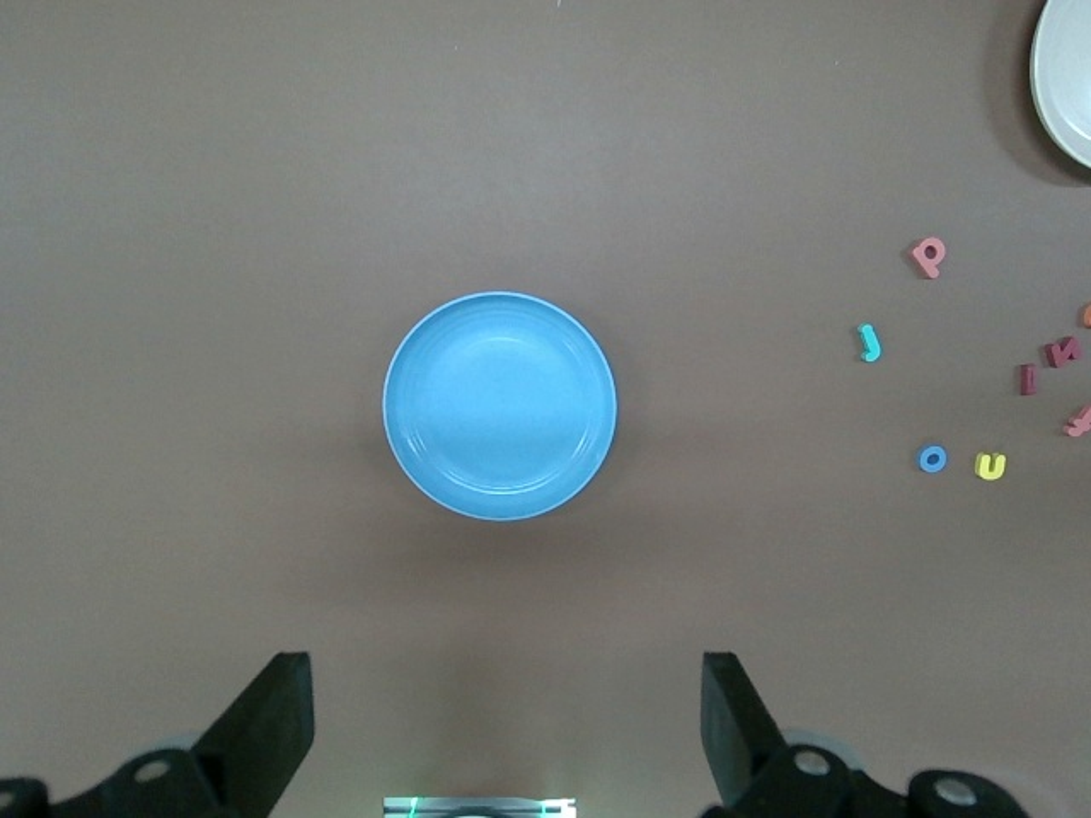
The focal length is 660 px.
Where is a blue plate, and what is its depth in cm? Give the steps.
Pixel: (498, 396)
Endpoints: (384, 405), (616, 405)
Size in the image = 616 - 384 = 232 px
Real size: about 19.7 cm
Depth = focal length * real size / size in the image = 660 * 19.7 / 232 = 56.0 cm
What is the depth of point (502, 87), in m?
0.532
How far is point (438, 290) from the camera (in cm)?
56.2
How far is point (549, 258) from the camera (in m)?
0.560
